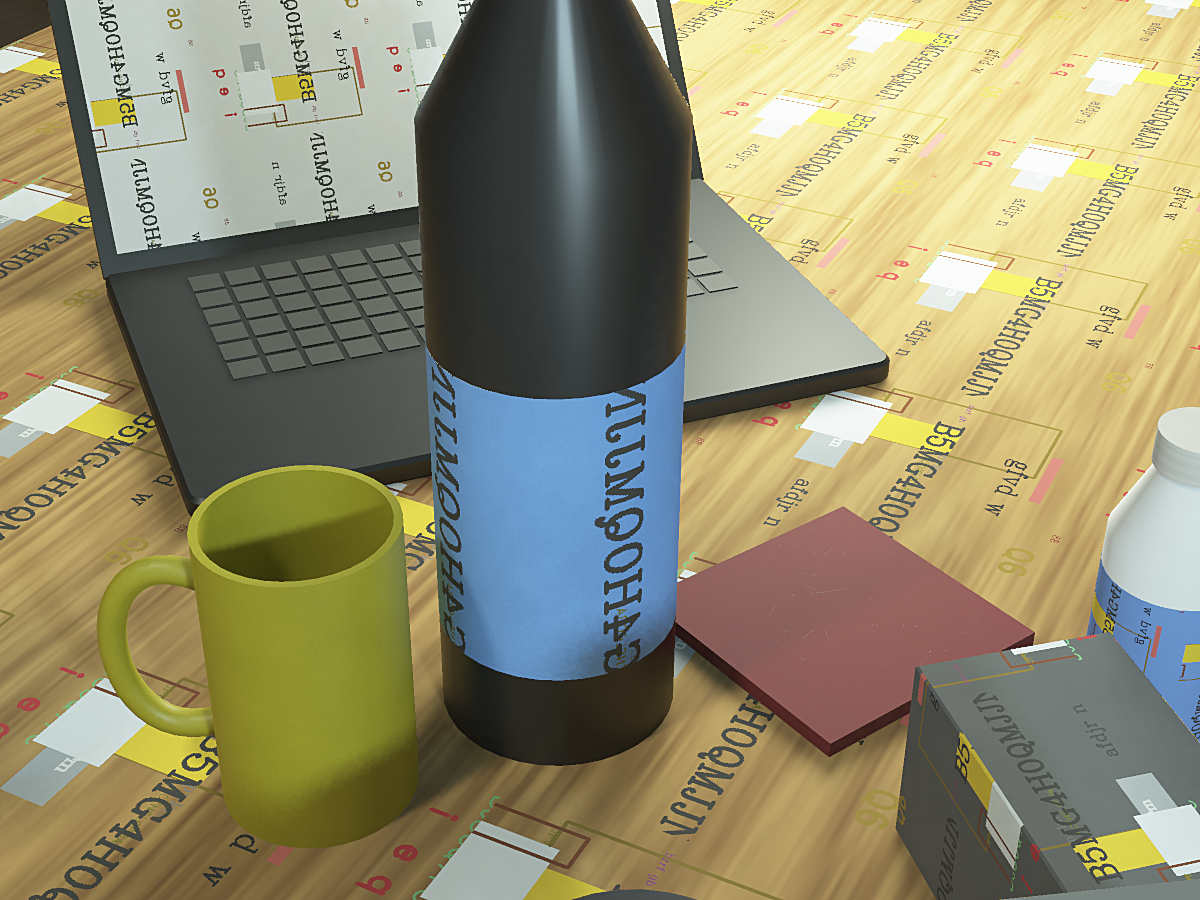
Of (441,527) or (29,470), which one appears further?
(29,470)

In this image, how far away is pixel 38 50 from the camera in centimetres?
128.1

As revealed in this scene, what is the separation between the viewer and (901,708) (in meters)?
0.70

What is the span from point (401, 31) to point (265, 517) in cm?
45.8

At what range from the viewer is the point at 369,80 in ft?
3.35

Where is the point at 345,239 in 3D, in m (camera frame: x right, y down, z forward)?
(-0.138, -0.114, 1.011)

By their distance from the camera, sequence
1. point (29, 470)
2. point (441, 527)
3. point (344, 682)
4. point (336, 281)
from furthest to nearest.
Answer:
1. point (336, 281)
2. point (29, 470)
3. point (441, 527)
4. point (344, 682)

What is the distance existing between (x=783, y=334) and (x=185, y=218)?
0.32m

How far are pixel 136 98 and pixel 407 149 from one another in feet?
0.48

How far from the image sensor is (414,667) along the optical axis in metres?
0.72

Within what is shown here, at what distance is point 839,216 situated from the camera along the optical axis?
3.500 ft

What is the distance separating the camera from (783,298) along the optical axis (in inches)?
37.68

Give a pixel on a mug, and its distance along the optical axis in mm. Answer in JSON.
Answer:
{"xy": [291, 652], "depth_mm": 596}

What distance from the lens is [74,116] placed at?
97.1 centimetres

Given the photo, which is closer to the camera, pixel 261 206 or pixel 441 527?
pixel 441 527

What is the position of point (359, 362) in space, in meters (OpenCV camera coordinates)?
(-0.116, -0.042, 0.899)

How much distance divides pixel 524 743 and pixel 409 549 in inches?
5.63

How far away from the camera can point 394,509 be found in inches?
24.34
